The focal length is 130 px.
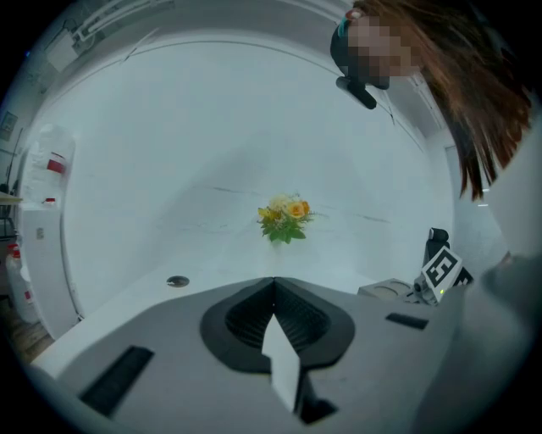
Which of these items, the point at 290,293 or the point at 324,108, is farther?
the point at 324,108

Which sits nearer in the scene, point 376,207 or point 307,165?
point 307,165

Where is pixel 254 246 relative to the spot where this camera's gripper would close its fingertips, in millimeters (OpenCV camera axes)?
(-65, 56, 345)

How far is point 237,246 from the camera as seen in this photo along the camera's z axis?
44.1 centimetres

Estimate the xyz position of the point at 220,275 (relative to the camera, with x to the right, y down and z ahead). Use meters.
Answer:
(-0.173, 0.205, 0.405)

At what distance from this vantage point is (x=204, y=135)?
0.408 m

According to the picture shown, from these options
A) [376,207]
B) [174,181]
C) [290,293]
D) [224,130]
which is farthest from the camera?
[376,207]

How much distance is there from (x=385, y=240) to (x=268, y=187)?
0.791 meters

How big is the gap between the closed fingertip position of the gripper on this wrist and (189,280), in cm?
35.5

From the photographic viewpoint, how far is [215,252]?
422 mm

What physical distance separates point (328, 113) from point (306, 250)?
71.9 centimetres

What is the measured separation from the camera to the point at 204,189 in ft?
1.357

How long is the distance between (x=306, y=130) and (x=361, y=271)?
0.774 m

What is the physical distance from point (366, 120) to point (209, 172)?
3.339ft

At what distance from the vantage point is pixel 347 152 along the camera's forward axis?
565 millimetres

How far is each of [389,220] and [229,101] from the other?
1.092 metres

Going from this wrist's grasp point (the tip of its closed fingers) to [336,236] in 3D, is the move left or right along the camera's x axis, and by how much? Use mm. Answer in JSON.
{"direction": "right", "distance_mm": 294}

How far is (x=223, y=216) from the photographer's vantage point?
0.430m

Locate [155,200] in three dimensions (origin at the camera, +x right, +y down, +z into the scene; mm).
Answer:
(-415, -57, 368)

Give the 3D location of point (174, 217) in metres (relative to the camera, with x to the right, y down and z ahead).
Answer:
(-0.338, 0.004, 0.387)

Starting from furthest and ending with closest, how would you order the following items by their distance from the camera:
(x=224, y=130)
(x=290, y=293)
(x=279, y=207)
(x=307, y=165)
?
1. (x=307, y=165)
2. (x=224, y=130)
3. (x=279, y=207)
4. (x=290, y=293)

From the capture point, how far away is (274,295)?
0.092 metres

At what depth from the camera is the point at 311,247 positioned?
51.0cm

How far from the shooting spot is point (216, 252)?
423 mm

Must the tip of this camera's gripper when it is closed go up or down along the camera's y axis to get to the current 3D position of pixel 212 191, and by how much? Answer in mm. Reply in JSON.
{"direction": "up", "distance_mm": 138}

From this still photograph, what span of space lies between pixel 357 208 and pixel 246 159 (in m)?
0.573
